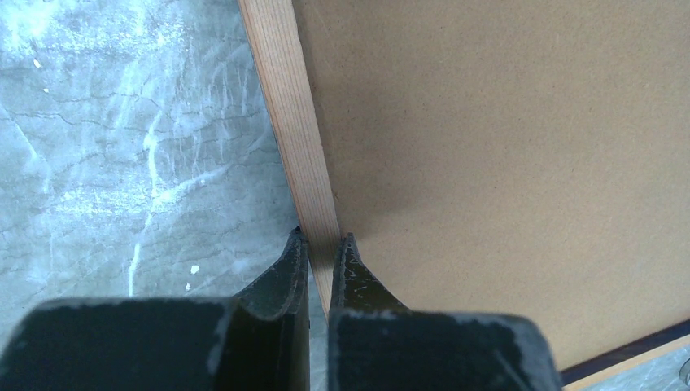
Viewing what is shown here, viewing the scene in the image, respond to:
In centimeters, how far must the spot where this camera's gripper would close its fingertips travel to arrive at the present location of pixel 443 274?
7.2

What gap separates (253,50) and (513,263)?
172 mm

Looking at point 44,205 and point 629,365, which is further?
point 629,365

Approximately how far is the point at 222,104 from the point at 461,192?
109 millimetres

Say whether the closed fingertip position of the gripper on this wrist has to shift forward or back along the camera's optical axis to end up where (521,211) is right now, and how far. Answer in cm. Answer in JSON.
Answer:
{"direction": "forward", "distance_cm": 2.9}

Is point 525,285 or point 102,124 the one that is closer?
point 102,124

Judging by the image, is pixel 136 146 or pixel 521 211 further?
pixel 521 211

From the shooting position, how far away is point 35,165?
0.12m

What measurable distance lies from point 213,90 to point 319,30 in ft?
0.14

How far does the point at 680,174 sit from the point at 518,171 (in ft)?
0.39

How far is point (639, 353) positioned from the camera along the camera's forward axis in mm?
284

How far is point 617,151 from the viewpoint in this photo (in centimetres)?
17.8

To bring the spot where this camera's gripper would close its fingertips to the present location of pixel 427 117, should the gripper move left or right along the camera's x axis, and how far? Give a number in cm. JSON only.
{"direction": "right", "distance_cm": 4.0}

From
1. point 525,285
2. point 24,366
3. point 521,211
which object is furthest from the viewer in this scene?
point 525,285

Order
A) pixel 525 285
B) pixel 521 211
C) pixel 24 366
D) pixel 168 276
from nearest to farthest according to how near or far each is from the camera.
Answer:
1. pixel 24 366
2. pixel 168 276
3. pixel 521 211
4. pixel 525 285

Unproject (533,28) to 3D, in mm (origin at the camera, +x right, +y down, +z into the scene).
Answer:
(74, -66, 136)

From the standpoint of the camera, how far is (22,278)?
0.13 meters

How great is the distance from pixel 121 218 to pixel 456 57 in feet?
0.47

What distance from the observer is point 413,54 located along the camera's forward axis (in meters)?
0.13

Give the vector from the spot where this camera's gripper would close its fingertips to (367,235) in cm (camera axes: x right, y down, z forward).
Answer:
(1.7, 0.0, 1.0)

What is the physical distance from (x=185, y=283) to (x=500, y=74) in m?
0.16

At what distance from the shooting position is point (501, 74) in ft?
0.46

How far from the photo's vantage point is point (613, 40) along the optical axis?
14.8 centimetres

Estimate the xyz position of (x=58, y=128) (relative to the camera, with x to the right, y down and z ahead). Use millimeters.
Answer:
(-94, -23, 115)

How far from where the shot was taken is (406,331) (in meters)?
0.03

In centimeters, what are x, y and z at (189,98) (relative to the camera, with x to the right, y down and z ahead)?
(-5.4, -3.5, 12.2)

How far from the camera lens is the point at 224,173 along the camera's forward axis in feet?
0.45
